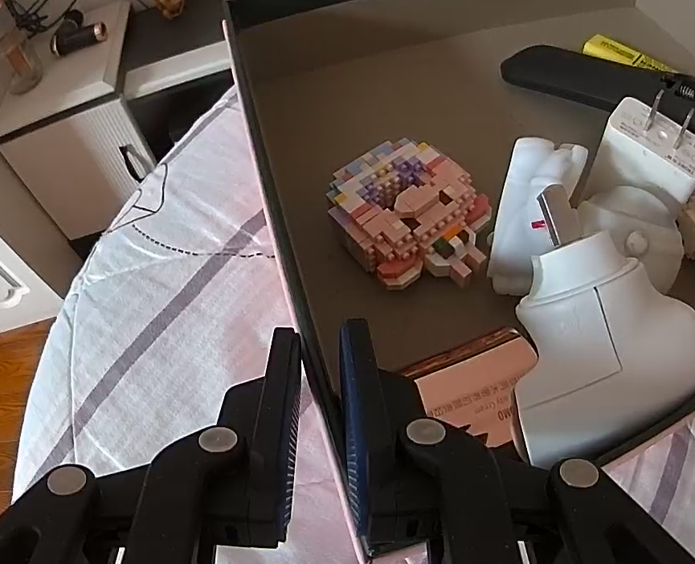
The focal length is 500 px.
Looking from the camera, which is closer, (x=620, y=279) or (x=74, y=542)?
(x=74, y=542)

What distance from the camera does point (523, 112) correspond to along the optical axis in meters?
0.22

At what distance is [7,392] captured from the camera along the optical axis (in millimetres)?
938

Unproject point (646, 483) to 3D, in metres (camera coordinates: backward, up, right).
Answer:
(-0.133, -0.070, 0.099)

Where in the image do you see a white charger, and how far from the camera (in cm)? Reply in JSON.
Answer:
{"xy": [654, 147], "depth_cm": 13.9}

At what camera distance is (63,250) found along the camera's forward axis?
1.01 m

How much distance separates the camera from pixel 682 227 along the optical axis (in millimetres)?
157

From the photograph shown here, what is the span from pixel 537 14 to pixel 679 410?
0.795ft

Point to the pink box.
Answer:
(304, 296)

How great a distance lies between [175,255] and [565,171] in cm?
15.2

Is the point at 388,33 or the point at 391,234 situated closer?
the point at 391,234

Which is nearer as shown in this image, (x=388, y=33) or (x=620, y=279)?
(x=620, y=279)

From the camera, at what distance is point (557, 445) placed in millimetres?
100

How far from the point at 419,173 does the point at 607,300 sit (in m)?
0.09

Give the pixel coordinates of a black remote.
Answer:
(641,91)

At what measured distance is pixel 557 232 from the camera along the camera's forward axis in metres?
0.12

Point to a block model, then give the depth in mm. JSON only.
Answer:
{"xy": [404, 211], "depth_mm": 165}

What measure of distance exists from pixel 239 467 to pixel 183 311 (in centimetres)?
11.4

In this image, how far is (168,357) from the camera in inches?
6.79

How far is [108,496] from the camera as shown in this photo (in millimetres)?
71

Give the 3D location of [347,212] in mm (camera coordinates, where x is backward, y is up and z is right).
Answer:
(-172, 24, 0)
